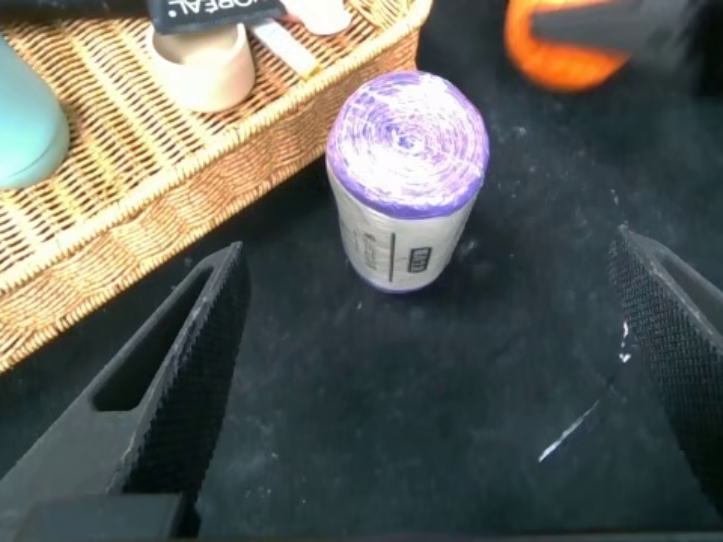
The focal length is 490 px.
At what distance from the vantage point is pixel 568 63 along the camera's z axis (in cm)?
24.5

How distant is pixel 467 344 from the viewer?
0.277 meters

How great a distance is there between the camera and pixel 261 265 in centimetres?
29.2

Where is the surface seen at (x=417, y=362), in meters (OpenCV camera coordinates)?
(0.032, 0.051, 0.274)

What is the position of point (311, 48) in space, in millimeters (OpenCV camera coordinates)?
(-33, -149, 328)

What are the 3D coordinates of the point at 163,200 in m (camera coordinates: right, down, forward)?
(-0.097, -0.035, 0.246)

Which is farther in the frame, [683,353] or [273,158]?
[273,158]

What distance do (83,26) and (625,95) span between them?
371 mm

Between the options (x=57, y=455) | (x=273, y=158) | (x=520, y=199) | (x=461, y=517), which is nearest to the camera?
(x=57, y=455)

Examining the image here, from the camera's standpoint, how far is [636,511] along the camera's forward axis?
25.0cm

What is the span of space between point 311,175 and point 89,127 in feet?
0.460

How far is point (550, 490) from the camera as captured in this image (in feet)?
0.832

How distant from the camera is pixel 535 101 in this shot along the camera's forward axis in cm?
32.7

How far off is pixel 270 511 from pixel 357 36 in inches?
11.71

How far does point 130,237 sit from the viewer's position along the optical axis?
0.828ft

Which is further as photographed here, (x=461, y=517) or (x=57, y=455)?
(x=461, y=517)

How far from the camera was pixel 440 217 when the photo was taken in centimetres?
18.4

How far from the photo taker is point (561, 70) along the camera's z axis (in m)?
0.250

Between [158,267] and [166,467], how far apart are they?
0.762 feet

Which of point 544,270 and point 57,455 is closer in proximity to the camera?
point 57,455

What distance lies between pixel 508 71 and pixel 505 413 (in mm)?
230

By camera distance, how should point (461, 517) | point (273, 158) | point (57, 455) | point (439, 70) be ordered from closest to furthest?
point (57, 455)
point (461, 517)
point (273, 158)
point (439, 70)

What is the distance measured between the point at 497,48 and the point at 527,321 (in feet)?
0.646
